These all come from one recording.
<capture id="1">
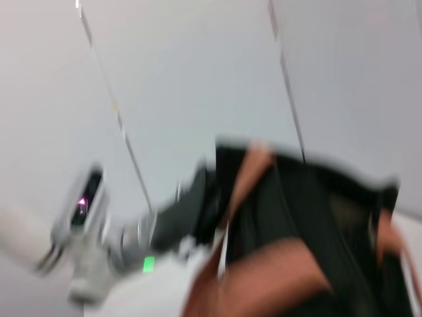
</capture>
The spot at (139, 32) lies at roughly 845 millimetres from the camera.
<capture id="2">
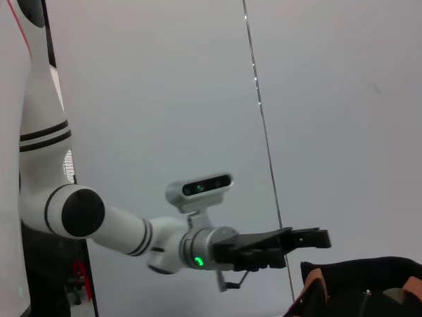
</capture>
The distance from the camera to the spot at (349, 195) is 877 millimetres.
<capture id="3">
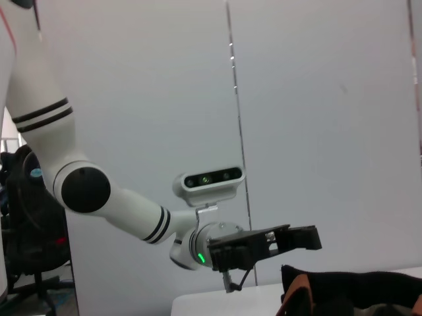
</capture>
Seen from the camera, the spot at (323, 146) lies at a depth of 895 millimetres.
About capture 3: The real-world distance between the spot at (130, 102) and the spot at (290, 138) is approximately 358 millimetres.
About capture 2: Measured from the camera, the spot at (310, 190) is 877 millimetres away.
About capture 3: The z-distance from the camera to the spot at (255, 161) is 887 millimetres.
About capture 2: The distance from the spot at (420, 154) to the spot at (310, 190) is 237 millimetres.
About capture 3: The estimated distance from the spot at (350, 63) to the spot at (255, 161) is 302 millimetres.
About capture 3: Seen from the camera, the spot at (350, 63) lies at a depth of 889 millimetres.
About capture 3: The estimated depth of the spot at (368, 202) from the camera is 909 millimetres.
